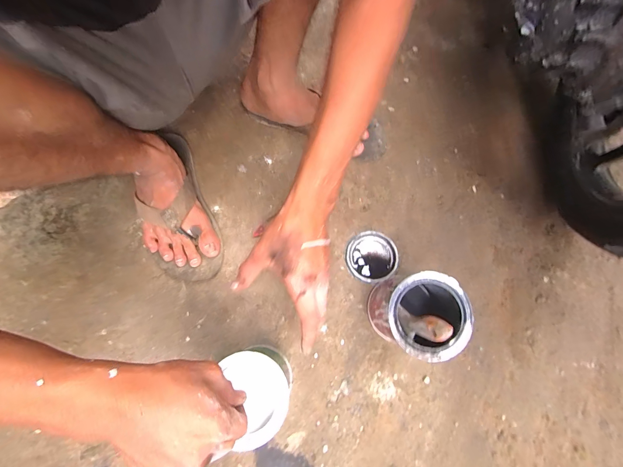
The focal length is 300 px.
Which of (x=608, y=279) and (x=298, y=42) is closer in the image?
(x=298, y=42)

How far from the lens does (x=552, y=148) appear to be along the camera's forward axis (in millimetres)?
559

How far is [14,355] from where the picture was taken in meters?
0.224

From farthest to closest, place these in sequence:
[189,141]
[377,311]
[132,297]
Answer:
[189,141] → [132,297] → [377,311]

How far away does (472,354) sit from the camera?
1.568 ft

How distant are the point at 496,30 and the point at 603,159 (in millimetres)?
402

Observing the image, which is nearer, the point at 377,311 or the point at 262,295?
the point at 377,311

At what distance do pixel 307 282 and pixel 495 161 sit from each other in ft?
1.631

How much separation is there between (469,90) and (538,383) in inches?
22.74

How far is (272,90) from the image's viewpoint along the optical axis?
0.498 metres

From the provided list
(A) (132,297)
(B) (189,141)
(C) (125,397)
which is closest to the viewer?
(C) (125,397)

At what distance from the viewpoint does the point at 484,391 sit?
0.466m

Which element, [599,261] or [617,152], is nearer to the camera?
[617,152]

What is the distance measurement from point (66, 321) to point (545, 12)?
80.7cm

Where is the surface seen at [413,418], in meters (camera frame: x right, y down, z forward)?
(0.154, 0.281, 0.452)

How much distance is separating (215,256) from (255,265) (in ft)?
0.598

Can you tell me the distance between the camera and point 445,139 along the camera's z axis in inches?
23.95

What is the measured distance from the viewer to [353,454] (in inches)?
17.15

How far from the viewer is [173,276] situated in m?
0.504

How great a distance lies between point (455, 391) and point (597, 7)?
1.754 feet

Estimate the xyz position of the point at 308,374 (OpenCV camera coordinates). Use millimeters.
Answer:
(-5, 221, 468)

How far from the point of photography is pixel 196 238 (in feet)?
1.650

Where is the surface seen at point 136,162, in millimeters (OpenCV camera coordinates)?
(-239, -97, 408)
